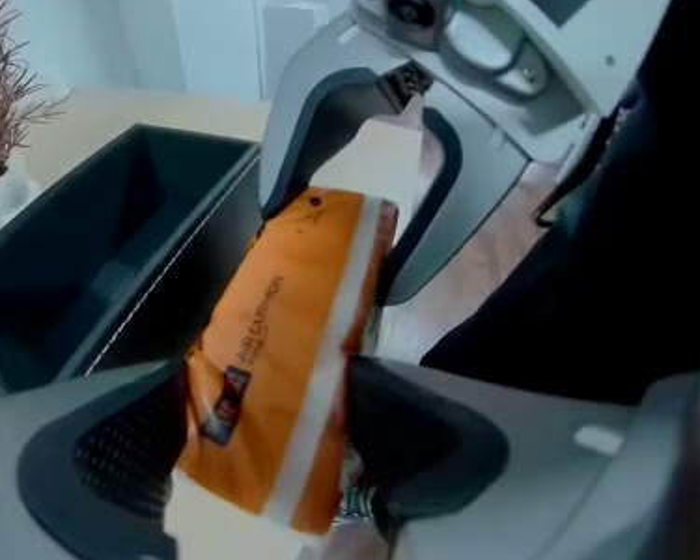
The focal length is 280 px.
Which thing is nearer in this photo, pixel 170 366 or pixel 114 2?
pixel 170 366

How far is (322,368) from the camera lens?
0.11 m

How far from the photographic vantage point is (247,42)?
0.91 m

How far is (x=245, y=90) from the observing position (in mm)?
1067

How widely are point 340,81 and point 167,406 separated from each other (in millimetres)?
143

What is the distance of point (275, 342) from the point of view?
0.382ft

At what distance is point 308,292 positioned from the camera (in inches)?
4.70

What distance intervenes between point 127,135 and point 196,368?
0.684 feet

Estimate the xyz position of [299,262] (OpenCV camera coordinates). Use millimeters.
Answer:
(-23, -8, 127)

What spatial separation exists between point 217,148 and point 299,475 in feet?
0.68

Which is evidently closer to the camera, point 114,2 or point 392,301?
point 392,301

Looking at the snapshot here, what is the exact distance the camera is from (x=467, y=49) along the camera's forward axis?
0.08 m

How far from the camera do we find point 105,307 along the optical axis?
169 mm

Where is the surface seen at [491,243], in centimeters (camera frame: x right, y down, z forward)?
(67.1, -15.2, 132.0)

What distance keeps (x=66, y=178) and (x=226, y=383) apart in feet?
0.61

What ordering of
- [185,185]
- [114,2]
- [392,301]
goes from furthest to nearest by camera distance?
[114,2] > [185,185] > [392,301]

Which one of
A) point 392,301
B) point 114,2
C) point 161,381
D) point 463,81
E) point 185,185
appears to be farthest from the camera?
point 114,2

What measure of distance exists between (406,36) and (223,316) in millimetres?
138

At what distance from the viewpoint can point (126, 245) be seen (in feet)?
0.66

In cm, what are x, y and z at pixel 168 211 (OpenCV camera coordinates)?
(-17.4, -6.3, 22.9)

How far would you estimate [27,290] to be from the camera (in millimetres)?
114

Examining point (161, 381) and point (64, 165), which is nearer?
point (161, 381)

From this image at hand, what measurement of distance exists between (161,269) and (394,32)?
14.7cm
